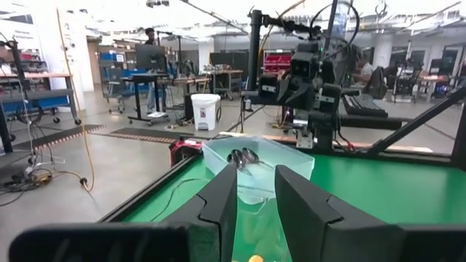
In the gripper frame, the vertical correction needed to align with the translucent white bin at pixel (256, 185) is 8.1 inches down.
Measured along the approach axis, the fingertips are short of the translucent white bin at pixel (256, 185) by 12.5 inches.
